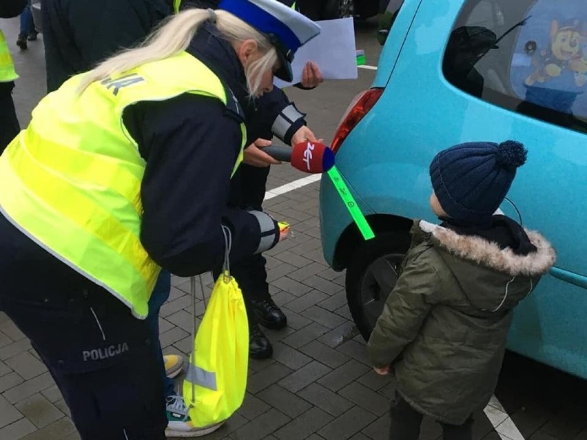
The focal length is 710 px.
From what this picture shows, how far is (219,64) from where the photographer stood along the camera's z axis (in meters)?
1.76

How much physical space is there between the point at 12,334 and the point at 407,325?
230 centimetres

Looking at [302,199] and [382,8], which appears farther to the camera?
[382,8]

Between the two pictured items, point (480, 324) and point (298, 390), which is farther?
point (298, 390)

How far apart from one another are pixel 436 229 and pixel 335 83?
6.87 metres

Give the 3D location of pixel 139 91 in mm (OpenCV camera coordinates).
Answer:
(-357, -299, 1644)

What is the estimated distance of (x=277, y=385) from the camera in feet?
10.3

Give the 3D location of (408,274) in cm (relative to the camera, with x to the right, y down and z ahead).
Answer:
(34, 16, 209)

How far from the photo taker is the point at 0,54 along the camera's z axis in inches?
154

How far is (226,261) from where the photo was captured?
1835mm

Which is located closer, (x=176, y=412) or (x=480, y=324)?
(x=480, y=324)

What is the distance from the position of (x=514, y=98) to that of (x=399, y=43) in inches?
20.7

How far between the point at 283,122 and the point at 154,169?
120cm

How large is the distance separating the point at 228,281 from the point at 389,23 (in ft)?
6.92

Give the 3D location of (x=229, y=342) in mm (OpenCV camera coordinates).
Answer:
(-180, 342, 1975)

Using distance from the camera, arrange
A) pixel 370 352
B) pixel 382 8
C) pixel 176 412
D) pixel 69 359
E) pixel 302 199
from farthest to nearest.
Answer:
pixel 382 8 > pixel 302 199 > pixel 176 412 > pixel 370 352 > pixel 69 359

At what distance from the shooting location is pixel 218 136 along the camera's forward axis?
163 cm

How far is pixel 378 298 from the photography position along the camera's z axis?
3.09 metres

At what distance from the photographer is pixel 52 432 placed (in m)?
2.86

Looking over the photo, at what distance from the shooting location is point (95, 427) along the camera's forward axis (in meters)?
2.01

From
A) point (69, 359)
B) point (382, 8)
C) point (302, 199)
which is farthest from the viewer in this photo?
point (382, 8)

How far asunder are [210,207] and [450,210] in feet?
2.43

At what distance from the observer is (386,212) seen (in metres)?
2.82
